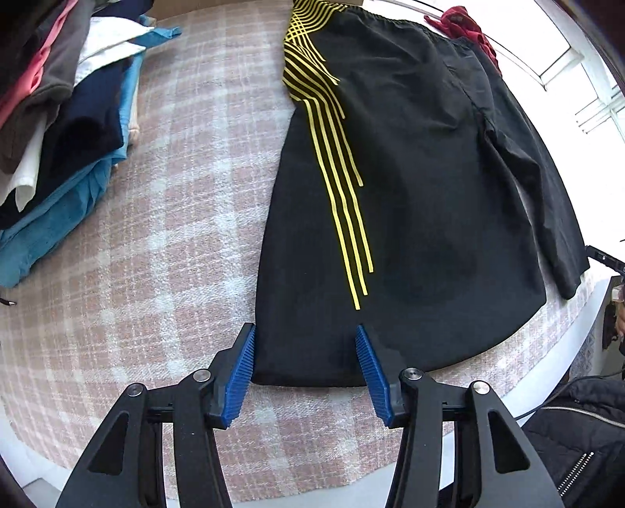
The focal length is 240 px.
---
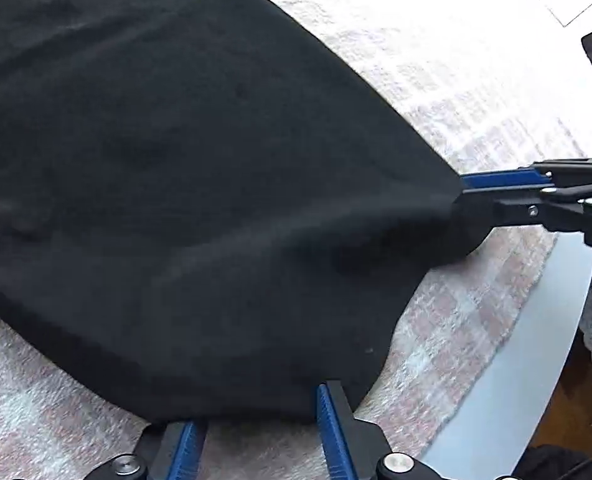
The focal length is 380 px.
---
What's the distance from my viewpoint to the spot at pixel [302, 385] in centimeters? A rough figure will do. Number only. 14
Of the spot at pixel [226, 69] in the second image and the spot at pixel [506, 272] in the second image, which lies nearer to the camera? spot at pixel [226, 69] in the second image
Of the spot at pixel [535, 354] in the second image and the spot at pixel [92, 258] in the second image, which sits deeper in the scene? spot at pixel [535, 354] in the second image
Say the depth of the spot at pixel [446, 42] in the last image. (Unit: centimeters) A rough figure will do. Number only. 34
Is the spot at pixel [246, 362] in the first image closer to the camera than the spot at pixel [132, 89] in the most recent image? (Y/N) Y
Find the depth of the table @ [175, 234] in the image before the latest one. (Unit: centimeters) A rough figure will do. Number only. 14
